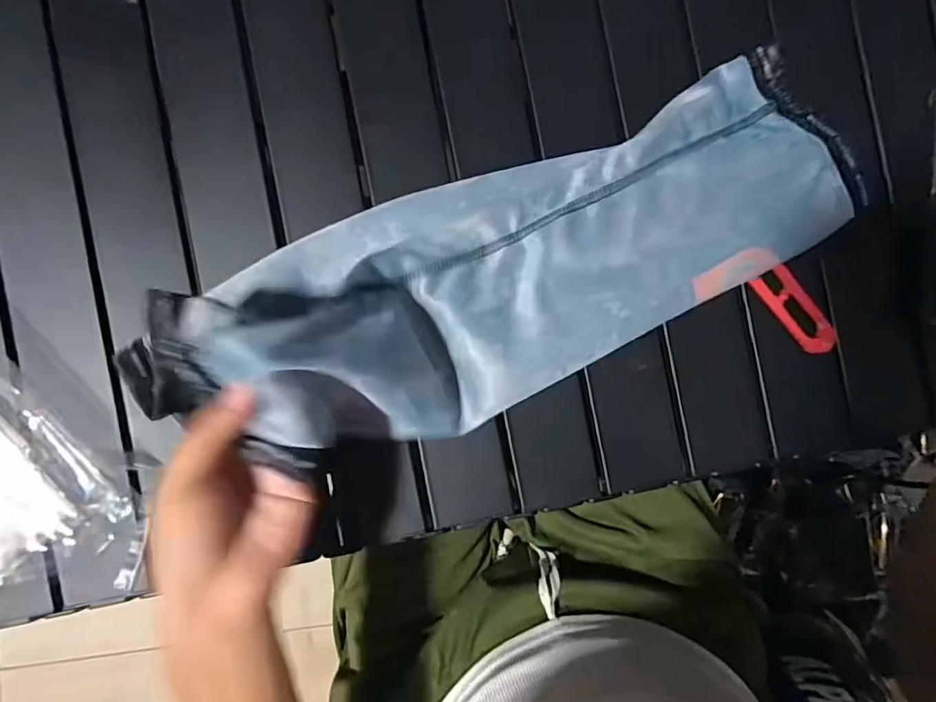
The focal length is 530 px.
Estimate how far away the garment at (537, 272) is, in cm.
31.1
